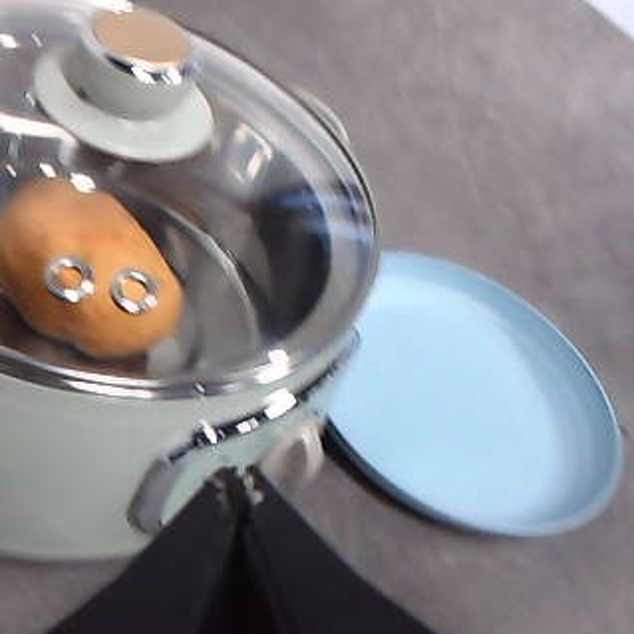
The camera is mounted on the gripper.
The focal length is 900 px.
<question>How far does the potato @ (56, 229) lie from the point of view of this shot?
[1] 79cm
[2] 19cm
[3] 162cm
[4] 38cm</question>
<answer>4</answer>
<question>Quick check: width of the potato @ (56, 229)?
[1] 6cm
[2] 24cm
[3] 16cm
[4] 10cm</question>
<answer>1</answer>
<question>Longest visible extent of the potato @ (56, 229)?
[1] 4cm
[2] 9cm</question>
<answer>2</answer>
